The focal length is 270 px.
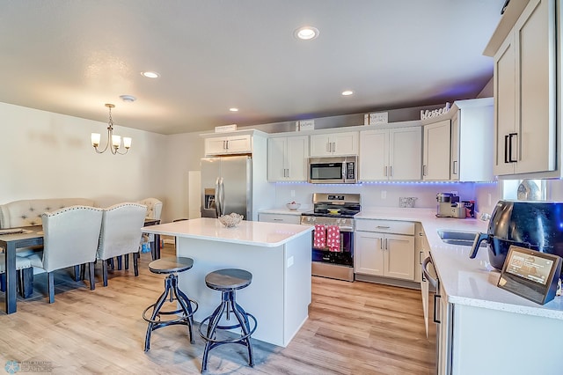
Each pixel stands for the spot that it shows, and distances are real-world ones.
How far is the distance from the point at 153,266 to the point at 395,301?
8.51 feet

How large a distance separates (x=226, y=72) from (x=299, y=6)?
1.21 metres

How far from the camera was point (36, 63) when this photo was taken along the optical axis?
8.14 feet

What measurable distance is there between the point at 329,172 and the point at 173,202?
376 centimetres

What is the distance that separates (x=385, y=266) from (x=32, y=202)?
5066 mm

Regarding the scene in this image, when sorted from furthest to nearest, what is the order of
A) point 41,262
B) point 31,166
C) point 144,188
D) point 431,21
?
point 144,188 > point 31,166 > point 41,262 > point 431,21

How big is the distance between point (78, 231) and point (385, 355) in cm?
346

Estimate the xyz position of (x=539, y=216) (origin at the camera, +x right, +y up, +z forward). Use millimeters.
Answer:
(1124, -128, 1188)

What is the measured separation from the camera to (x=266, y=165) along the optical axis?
470 centimetres

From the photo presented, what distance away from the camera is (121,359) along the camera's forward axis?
6.79 feet

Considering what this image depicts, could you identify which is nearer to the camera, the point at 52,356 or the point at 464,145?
the point at 52,356

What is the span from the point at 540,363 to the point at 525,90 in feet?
3.58

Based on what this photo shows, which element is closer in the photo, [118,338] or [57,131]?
[118,338]

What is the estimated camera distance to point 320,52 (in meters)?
2.27

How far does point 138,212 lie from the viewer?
379cm

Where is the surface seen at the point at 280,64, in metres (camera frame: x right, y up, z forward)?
(-0.01, 1.13, 2.51)

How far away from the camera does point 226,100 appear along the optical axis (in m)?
3.61

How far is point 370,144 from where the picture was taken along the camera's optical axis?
3926 mm

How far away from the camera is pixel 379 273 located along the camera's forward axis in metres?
3.60

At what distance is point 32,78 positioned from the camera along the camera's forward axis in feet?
9.32

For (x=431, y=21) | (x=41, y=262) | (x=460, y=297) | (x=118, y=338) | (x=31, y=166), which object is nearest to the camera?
(x=460, y=297)

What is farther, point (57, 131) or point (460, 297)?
point (57, 131)

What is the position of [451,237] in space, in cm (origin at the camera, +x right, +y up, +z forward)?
(157, -46, 251)
